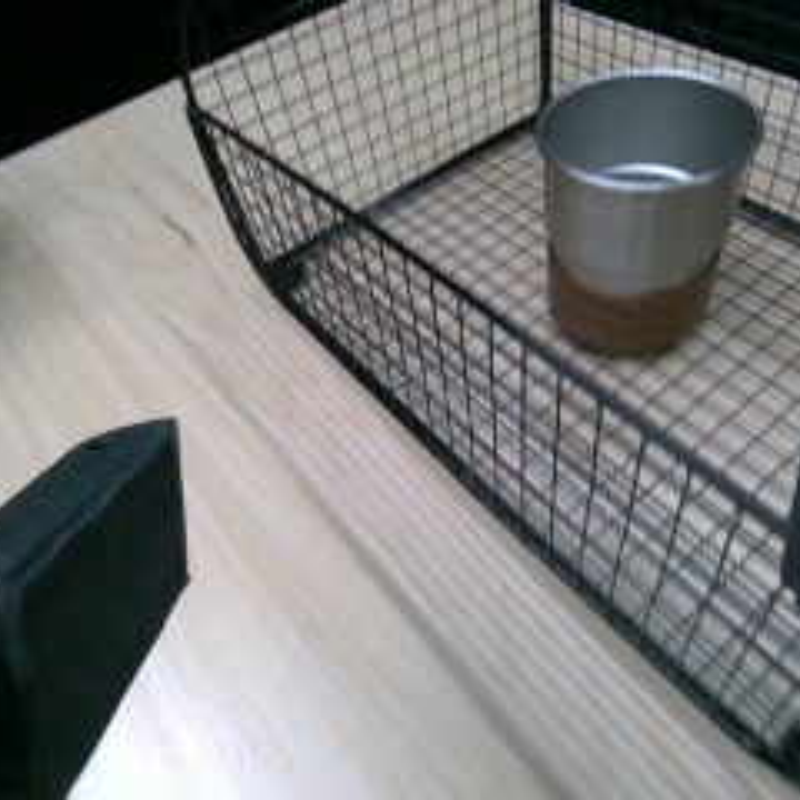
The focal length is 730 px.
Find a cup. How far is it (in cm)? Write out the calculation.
Position in the image: (651, 131)
Endpoints: (650, 71), (650, 351)
Apparent size = 351 - 71 = 280 px
True size ~ 11.1 cm
Depth = focal length * true size / apparent size = 730 * 11.1 / 280 = 28.9 cm
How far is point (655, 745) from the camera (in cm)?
21.5
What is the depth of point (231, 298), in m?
0.375
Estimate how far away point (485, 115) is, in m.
0.456
